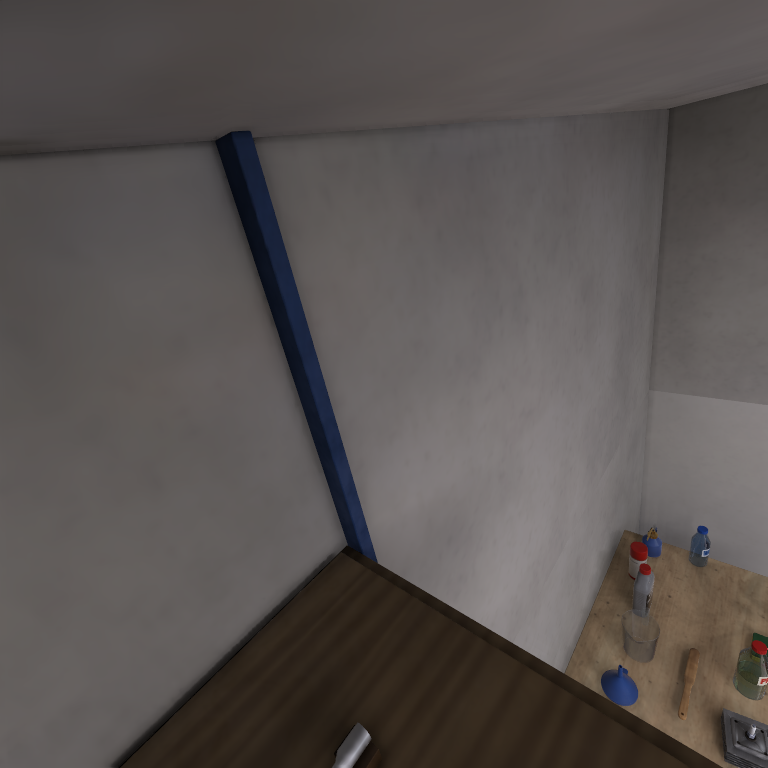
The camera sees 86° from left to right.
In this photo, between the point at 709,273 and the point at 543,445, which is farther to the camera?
the point at 709,273

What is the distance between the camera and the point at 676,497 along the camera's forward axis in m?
2.18

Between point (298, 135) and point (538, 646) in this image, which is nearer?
point (298, 135)

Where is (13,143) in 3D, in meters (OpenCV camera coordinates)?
(-0.220, -0.143, 0.242)

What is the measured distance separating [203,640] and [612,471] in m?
1.70

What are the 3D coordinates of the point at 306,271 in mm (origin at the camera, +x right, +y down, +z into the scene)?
(-84, -122, 442)

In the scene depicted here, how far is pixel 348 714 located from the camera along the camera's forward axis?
0.35 meters

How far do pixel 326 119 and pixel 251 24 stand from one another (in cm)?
22.9

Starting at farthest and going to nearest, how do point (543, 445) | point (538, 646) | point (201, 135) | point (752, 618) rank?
point (752, 618) > point (538, 646) > point (543, 445) > point (201, 135)

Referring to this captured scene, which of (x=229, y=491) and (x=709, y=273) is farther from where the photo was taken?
(x=709, y=273)

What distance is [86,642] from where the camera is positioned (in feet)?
1.10

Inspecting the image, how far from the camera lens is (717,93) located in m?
1.30

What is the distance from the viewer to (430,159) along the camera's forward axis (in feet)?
1.86

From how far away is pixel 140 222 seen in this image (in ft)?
1.05

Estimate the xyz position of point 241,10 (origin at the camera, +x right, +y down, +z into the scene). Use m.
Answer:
(-0.053, -0.139, 0.152)

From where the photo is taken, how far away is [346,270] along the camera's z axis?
0.48 meters

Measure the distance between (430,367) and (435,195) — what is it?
0.25 metres

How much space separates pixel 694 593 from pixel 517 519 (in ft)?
4.30

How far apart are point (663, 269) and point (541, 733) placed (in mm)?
1974

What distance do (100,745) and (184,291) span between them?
1.311ft

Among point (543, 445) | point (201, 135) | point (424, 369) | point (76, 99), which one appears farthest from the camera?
point (543, 445)

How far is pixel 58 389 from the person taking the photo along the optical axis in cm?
29.8

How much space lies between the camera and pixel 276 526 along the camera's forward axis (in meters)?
0.46
